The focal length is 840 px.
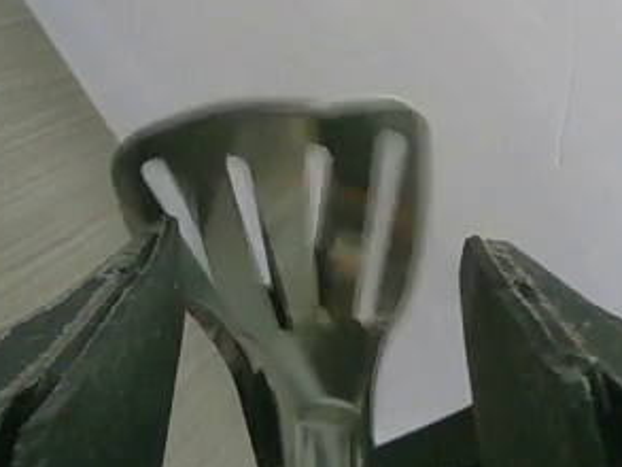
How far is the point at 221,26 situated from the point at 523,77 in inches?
10.17

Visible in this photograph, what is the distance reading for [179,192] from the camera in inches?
6.62

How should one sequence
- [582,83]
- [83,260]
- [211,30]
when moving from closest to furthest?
[582,83]
[83,260]
[211,30]

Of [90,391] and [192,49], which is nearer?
[90,391]

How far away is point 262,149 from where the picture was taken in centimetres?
16.3

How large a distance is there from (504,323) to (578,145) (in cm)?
53.9

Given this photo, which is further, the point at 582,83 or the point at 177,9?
the point at 177,9

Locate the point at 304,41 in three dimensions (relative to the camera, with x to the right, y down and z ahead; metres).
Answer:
(-0.005, -0.158, 0.676)

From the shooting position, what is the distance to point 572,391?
85 mm

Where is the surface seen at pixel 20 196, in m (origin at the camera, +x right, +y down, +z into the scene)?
(-0.219, -0.029, 0.637)

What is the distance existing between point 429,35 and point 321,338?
48.9 cm

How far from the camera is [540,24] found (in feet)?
1.95

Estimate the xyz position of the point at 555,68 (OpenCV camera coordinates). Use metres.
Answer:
(0.181, -0.122, 0.604)

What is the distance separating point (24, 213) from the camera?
24.87 inches

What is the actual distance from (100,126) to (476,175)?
32.7cm

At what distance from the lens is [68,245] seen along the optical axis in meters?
0.65

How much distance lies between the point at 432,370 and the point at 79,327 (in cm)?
67.0

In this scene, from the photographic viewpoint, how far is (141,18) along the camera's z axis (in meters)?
0.73

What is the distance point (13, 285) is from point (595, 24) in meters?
0.45

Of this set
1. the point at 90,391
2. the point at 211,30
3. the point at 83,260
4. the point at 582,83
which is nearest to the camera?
the point at 90,391

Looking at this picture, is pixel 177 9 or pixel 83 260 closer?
pixel 83 260

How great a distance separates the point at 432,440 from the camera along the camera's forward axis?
0.26 m

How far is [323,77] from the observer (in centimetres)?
68.2
